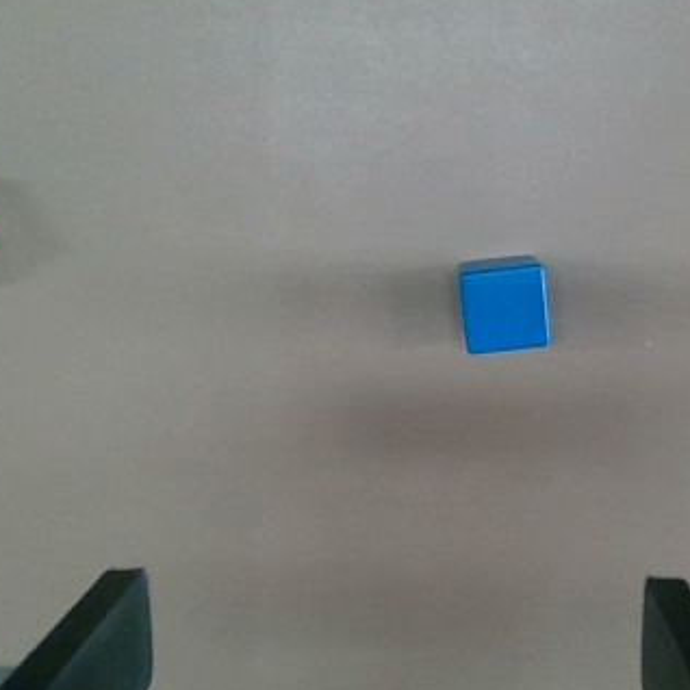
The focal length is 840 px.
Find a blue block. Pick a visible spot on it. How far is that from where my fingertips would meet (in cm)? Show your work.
Where the fingertips would meet: pixel (403, 593), depth: about 16.4 cm
Blue block: pixel (504, 294), depth: about 49.6 cm
Ahead = object depth - fingertip depth = 49.6 - 16.4 = 33.2 cm
Right of the fingertips: about 3.7 cm
Down from the fingertips: about -5.6 cm
Total distance = sqrt(ahead^2 + right^2 + down^2) = sqrt(33.2^2 + 3.7^2 + (-5.6)^2) = 33.9 cm
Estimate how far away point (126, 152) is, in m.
0.526
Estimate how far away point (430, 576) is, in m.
0.579
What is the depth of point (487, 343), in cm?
49.9
